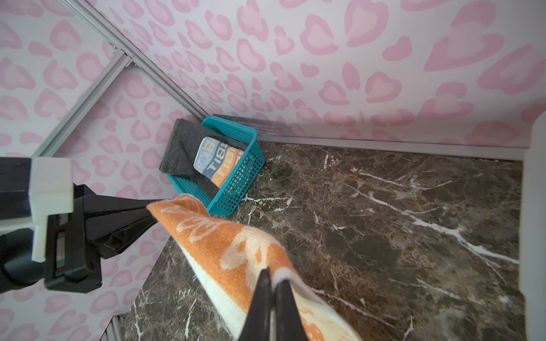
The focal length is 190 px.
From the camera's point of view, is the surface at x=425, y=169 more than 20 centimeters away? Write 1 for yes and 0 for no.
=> 1
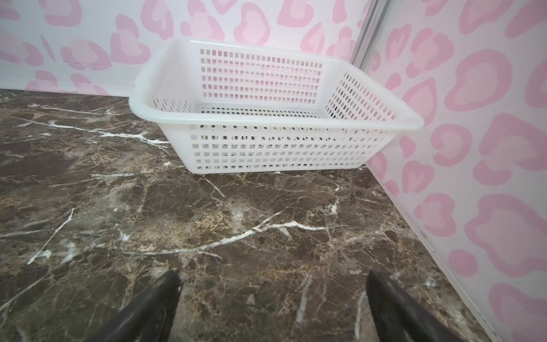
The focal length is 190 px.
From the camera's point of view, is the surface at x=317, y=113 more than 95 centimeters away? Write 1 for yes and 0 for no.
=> 0
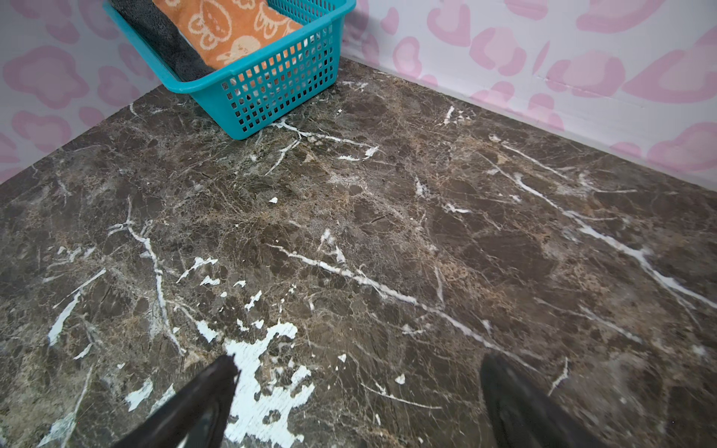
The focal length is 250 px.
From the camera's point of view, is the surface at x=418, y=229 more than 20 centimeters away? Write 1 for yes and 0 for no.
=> 1
